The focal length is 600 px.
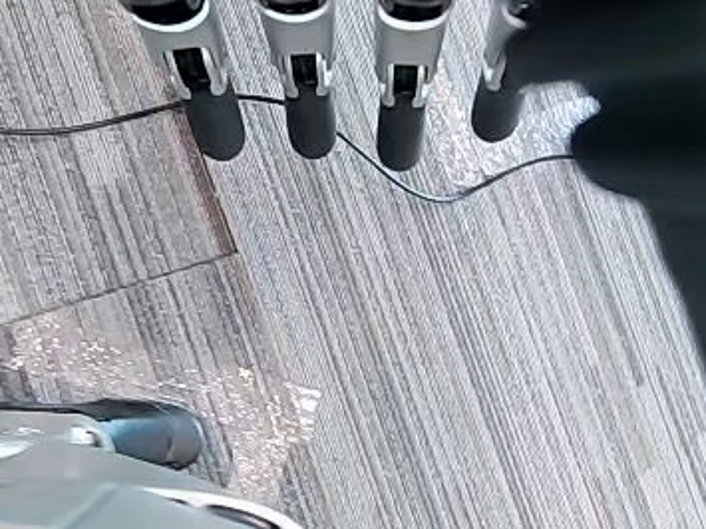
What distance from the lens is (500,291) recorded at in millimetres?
657

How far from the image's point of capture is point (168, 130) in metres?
0.571

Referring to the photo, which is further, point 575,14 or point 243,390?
point 243,390

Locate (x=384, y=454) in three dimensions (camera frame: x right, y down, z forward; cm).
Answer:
(3.2, 19.2, 61.2)

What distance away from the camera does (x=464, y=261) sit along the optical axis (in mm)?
647

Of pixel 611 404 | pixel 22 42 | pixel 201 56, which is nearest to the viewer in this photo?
pixel 201 56

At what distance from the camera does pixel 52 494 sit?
0.151 m

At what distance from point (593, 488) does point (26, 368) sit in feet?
1.947

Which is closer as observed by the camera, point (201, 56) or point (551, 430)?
point (201, 56)

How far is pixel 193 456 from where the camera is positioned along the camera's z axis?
55.6 cm

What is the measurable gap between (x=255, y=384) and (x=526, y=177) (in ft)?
1.208

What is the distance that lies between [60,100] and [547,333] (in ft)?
1.804

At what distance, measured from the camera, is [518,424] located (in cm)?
65.3

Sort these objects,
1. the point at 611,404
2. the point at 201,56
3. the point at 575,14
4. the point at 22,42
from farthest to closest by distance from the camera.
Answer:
the point at 611,404 → the point at 22,42 → the point at 201,56 → the point at 575,14

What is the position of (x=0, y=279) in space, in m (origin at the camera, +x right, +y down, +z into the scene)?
(-0.315, 0.013, 0.530)

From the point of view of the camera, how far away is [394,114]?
6.89 inches

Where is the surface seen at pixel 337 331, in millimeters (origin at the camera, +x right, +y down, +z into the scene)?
(-16, 67, 606)

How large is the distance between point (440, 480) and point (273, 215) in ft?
1.052

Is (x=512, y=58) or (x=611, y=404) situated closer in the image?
(x=512, y=58)

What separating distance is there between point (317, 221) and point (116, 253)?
0.639 feet

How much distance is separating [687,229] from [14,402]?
583 mm

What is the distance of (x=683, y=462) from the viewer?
27.94 inches

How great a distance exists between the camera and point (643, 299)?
706 mm
